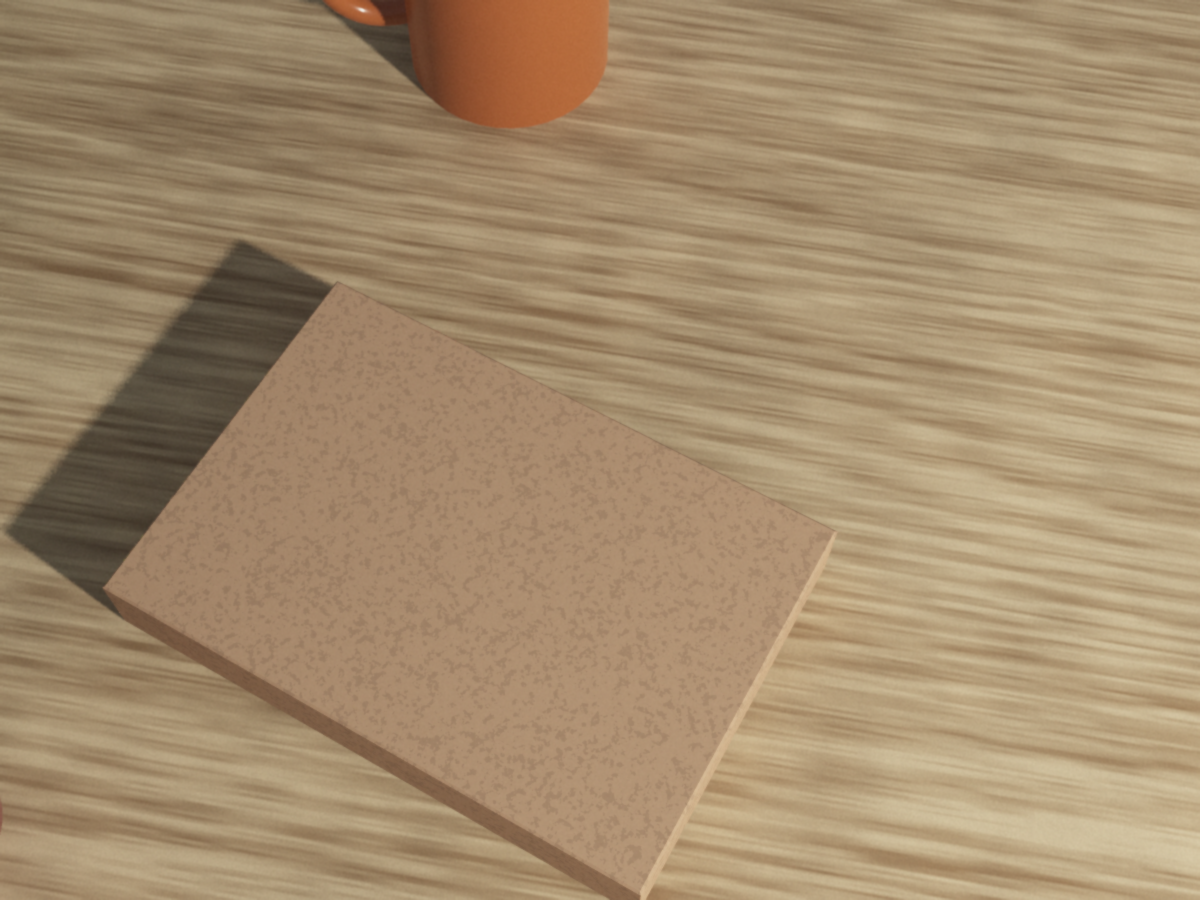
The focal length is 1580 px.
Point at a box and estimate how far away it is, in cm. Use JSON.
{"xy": [478, 587], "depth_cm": 49.8}
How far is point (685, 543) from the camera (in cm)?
50.7
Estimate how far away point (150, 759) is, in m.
0.502
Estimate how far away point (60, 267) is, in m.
0.587
